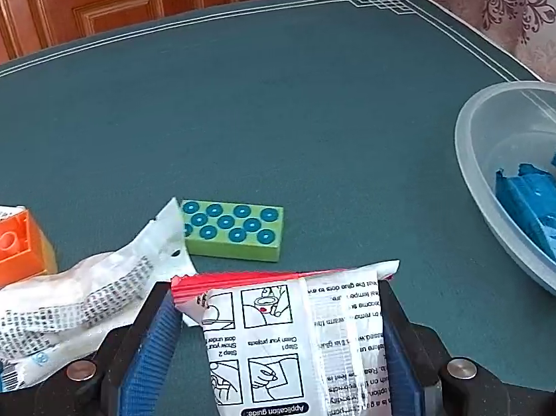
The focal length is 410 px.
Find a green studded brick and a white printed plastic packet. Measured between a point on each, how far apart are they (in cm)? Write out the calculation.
Green studded brick: at (233, 230), depth ≈ 22.0 cm
White printed plastic packet: at (34, 314), depth ≈ 14.7 cm
Offset in the image plane ≈ 8.6 cm
Depth offset = 22.0 - 14.7 = 7.3 cm
Distance = sqrt(offset in the image plane^2 + depth offset^2) = sqrt(8.6^2 + 7.3^2) = 11.3 cm
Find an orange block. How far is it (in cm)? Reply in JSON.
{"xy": [19, 251], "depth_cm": 18.6}
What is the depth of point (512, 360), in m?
0.17
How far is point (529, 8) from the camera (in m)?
0.35
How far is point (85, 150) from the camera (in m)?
0.30
